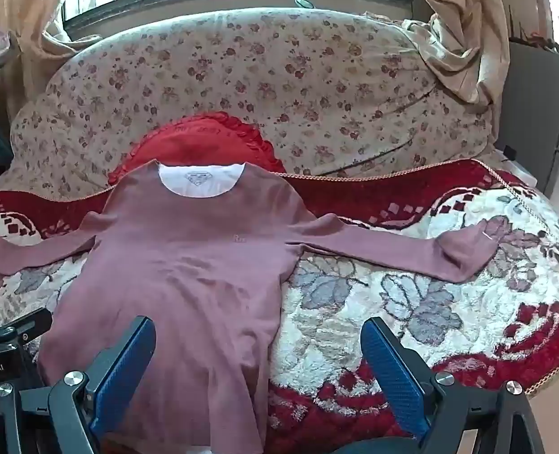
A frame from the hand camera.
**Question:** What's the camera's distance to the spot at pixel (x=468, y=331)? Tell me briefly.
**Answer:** Roughly 31 cm.

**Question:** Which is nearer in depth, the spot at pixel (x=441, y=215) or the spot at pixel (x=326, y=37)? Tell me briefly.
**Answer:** It's the spot at pixel (x=441, y=215).

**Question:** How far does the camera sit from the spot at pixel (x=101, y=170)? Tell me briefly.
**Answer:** It's 65 cm away.

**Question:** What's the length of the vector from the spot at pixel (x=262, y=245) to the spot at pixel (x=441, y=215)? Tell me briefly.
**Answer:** It comes to 37 cm.

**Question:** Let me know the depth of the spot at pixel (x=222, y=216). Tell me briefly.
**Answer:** It's roughly 51 cm from the lens.

